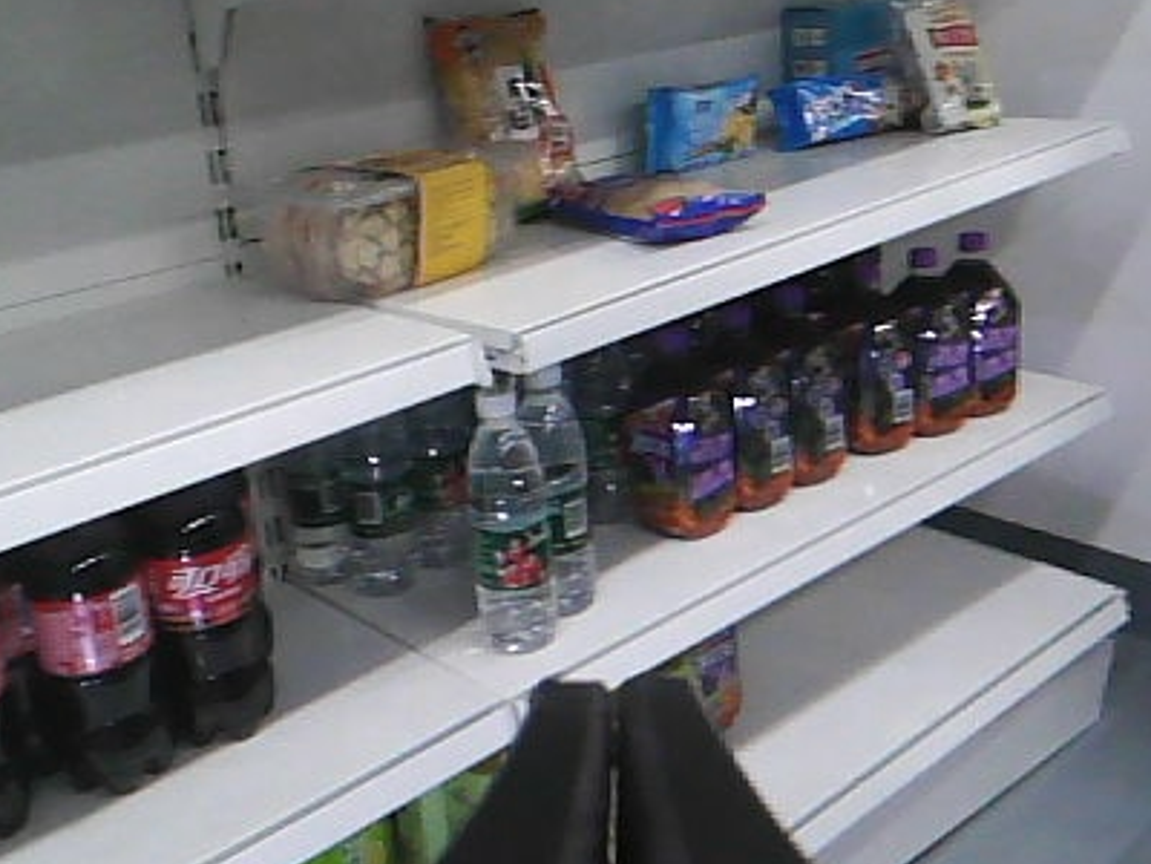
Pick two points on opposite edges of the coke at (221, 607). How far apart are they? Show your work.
Actual size ≈ 8.0 cm
Endpoints: (152, 617), (263, 602)
Apparent size = √((263 − 152)² + (617 − 602)²) = 112 px
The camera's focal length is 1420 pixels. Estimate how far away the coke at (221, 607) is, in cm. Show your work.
Depth = focal length × actual size ÷ apparent size = 1420 × 8.0 ÷ 112 = 101.4 cm
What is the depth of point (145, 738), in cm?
102.4
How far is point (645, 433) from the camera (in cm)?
133.2
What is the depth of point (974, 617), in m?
1.676
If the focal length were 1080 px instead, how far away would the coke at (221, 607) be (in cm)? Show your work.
Depth = focal length × actual size ÷ apparent size = 1080 × 8.0 ÷ 112 = 77.1 cm
